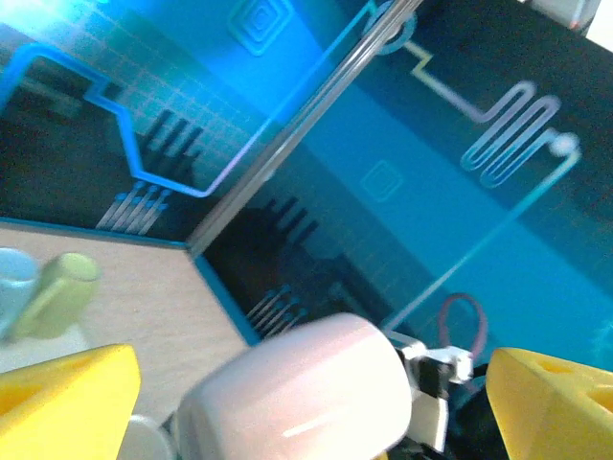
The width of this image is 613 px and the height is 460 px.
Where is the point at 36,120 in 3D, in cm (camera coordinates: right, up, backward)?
(-41.1, 16.6, -56.2)

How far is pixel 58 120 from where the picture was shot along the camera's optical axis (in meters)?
0.582

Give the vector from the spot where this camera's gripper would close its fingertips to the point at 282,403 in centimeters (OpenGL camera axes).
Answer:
(-1.2, -4.5, -7.7)

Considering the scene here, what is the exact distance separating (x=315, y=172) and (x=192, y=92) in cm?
34.4

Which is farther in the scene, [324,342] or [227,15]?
[227,15]

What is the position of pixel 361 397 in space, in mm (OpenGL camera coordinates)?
(27, -83, -184)

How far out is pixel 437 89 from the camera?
0.813 metres

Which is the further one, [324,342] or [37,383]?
[324,342]

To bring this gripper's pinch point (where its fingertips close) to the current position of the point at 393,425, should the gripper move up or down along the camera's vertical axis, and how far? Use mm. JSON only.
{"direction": "down", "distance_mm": 66}

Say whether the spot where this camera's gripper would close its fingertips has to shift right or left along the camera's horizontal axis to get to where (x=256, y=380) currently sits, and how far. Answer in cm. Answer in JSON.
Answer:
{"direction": "left", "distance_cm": 2.5}

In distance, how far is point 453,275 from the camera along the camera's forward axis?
0.756 meters

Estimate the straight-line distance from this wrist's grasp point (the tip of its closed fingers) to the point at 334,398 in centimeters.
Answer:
9.8

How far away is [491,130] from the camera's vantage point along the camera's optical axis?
29.68 inches

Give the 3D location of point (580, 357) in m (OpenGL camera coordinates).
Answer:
(0.482, -0.225, -0.648)

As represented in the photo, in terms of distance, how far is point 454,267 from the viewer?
75.6 cm

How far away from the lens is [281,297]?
3.009ft

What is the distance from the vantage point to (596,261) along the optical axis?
65.3cm

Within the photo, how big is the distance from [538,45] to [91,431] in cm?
92.3

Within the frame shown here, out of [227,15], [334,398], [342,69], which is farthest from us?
[342,69]

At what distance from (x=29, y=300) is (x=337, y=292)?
0.581m

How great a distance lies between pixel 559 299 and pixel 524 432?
728 mm

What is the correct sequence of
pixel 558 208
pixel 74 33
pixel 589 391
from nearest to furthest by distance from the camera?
pixel 589 391, pixel 74 33, pixel 558 208

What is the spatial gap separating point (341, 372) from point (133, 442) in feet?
1.102

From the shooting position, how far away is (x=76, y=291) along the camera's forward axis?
0.490 metres

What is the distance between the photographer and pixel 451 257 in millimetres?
761

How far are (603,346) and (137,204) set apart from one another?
0.937 m

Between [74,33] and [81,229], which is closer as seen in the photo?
[74,33]
